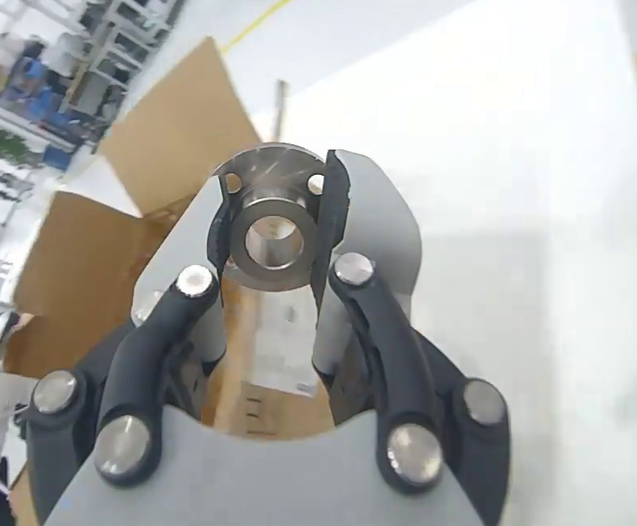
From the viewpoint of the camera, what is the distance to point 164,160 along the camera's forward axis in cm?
42.2

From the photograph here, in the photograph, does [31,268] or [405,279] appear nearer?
[405,279]

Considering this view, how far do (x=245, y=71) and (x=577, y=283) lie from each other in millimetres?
2467

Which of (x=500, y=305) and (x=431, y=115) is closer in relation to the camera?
(x=500, y=305)

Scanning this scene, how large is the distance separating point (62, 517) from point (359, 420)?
0.045 meters

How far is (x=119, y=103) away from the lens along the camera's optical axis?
491.1cm

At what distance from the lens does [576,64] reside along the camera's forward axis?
32.2 centimetres

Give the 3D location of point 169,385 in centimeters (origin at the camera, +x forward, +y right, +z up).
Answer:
(7.4, -2.8, -2.3)

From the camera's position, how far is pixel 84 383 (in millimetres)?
71

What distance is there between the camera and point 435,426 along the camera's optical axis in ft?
0.228

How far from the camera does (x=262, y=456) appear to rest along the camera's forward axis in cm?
6.3

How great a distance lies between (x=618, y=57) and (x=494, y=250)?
0.188 metres

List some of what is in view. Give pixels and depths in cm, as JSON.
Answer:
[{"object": "metal flanged sleeve", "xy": [269, 243], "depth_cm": 12.6}]

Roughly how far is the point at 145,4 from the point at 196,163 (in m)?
5.159

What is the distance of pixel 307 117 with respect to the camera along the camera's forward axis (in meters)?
0.592

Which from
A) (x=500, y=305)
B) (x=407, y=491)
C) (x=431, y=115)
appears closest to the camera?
(x=407, y=491)

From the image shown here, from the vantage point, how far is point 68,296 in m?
0.470

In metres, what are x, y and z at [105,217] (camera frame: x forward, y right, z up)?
(0.501, -0.295, 0.057)
